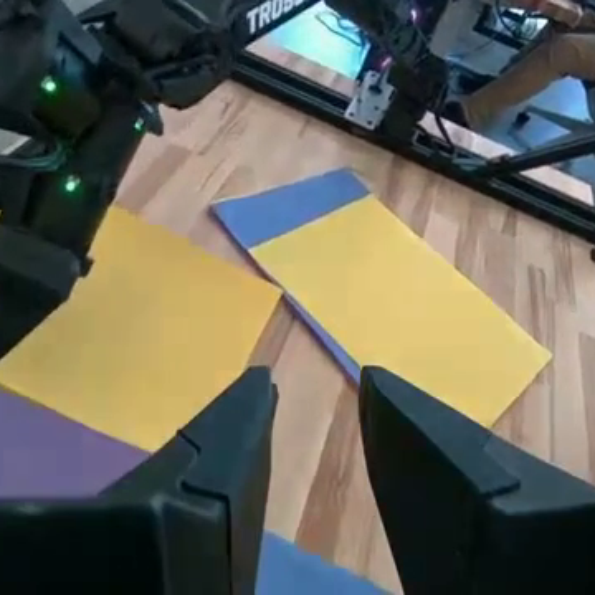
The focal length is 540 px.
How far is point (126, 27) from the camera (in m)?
0.34
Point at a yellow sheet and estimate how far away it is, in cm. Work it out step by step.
Position in the image: (397, 306)
Edges: (305, 225), (507, 405)
Apparent size = √((507 − 305)² + (405 − 225)²) = 271 px
Actual size ≈ 30.8 cm
Depth = focal length × actual size / apparent size = 540 × 30.8 / 271 = 61.4 cm
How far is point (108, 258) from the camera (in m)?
0.54
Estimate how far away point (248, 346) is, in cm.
52.1
